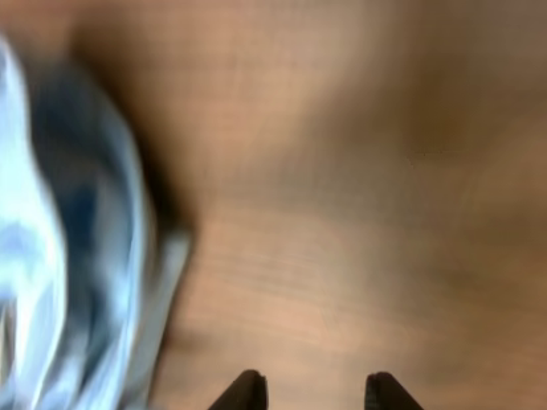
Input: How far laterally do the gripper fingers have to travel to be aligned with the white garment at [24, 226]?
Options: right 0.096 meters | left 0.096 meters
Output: left 0.096 meters
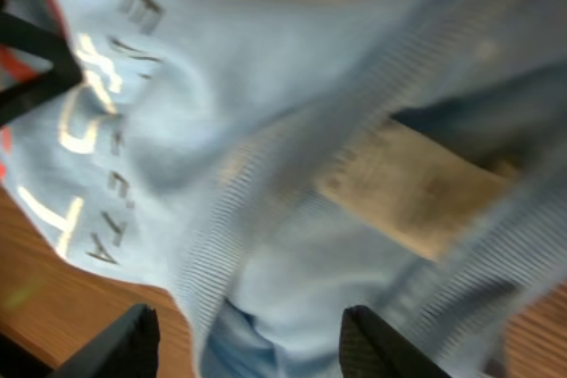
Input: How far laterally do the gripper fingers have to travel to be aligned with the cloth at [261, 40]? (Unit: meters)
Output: Right 0.004 meters.
